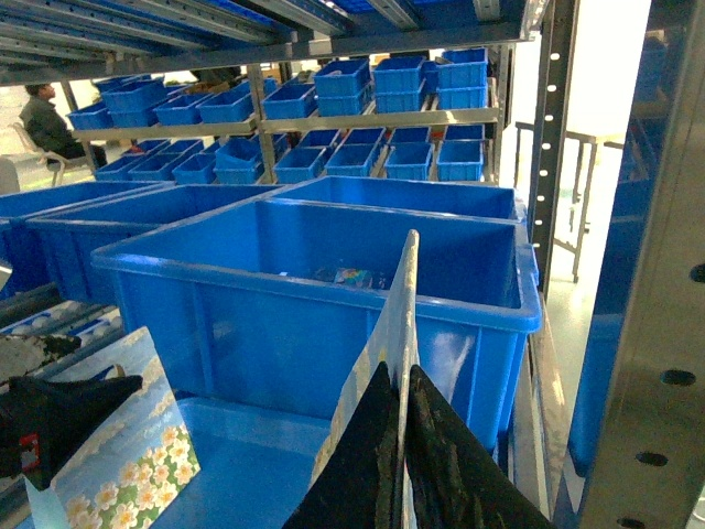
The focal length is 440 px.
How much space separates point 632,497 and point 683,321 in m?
0.107

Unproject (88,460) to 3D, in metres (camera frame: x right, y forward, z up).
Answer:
(-0.207, 0.329, -0.140)

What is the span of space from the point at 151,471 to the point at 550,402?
42.1 centimetres

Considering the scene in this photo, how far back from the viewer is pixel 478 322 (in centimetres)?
37.0

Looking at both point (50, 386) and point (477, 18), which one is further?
point (477, 18)

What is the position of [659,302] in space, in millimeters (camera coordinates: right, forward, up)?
(121, 180, -12)

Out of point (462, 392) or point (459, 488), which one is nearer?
point (459, 488)

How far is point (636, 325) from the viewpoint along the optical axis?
0.187 meters

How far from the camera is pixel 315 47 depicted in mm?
905

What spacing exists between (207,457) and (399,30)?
2.667ft

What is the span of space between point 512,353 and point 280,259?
20.59 inches

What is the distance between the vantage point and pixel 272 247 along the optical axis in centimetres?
81.0

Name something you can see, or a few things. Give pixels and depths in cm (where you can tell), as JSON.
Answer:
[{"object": "steel rack post", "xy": [650, 332], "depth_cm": 18.6}, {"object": "bag", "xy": [120, 441], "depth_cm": 35.5}, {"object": "person", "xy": [45, 121]}]

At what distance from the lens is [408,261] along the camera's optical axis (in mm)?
129

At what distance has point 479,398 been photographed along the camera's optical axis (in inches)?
15.86

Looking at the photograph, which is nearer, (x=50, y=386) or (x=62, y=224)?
(x=50, y=386)

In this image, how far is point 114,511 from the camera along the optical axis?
345 mm

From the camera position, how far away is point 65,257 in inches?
32.70
